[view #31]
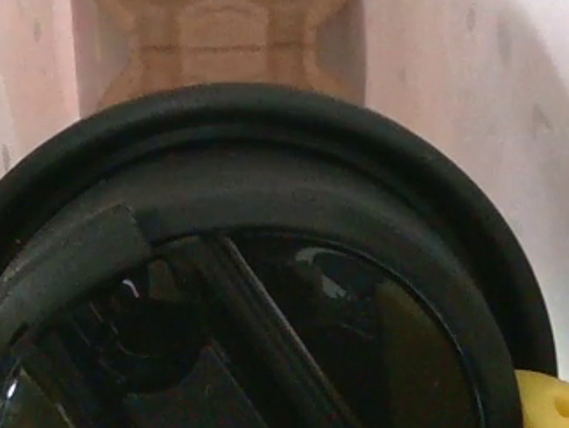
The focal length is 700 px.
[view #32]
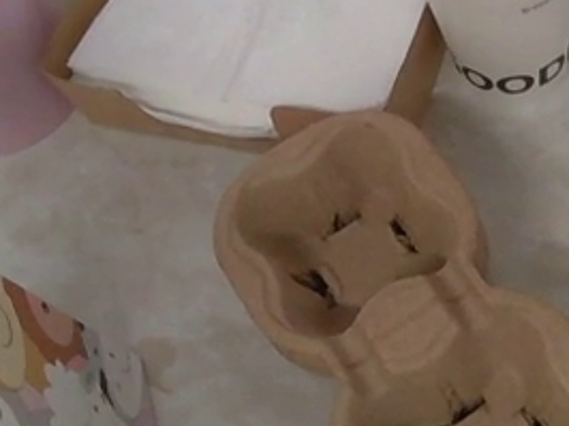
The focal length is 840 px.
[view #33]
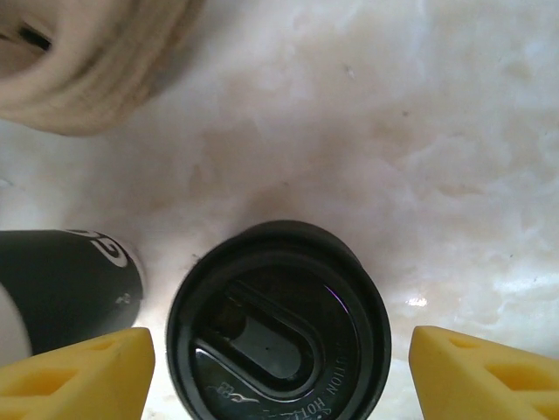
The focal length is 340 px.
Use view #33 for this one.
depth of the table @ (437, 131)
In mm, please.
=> 170
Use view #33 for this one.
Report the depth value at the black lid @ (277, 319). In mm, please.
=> 123
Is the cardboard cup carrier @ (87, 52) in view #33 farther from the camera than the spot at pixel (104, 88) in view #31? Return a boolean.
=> false
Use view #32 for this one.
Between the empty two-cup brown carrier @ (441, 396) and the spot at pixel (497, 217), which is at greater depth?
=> spot at pixel (497, 217)
